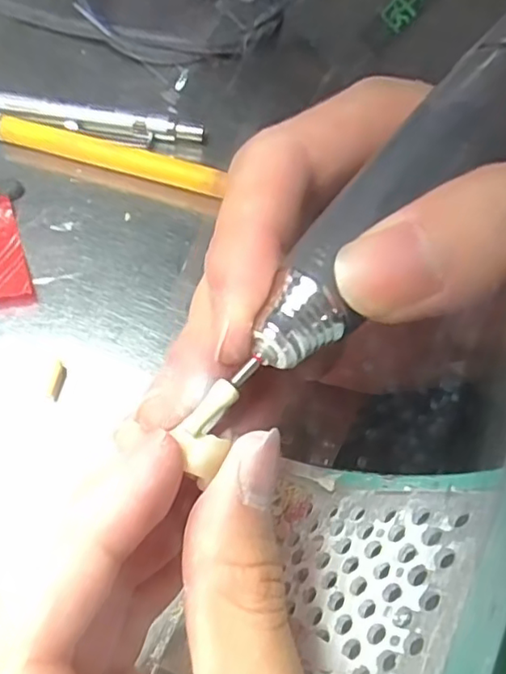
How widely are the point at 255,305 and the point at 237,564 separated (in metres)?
0.049

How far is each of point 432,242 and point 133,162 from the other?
0.154 metres

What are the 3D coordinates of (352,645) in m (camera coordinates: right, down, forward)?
(0.023, 0.071, 0.125)

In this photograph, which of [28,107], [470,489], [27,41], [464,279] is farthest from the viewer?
[27,41]

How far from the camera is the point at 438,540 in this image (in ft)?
0.427

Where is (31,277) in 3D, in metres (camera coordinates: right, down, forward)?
(-0.079, -0.018, 0.214)

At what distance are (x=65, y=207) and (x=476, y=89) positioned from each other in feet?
0.490

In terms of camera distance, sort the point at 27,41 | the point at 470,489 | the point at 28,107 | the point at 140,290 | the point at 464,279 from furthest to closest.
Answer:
the point at 27,41 > the point at 28,107 > the point at 140,290 > the point at 470,489 > the point at 464,279

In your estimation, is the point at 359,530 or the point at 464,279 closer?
the point at 464,279

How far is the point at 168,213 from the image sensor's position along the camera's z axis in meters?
0.235

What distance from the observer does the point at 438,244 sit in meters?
0.112

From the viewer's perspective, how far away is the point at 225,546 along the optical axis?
0.103m

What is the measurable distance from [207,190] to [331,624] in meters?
0.162

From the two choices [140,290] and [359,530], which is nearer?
[359,530]

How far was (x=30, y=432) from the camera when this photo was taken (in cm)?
18.9

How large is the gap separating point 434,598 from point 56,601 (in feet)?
0.263

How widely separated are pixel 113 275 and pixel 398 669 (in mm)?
159

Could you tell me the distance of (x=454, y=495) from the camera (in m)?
0.135

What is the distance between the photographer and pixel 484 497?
129 mm

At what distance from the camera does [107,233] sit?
22.8cm

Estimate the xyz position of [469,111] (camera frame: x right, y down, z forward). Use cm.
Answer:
(4.1, -4.1, 13.2)

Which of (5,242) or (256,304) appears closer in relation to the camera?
(256,304)

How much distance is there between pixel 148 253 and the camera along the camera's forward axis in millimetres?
225
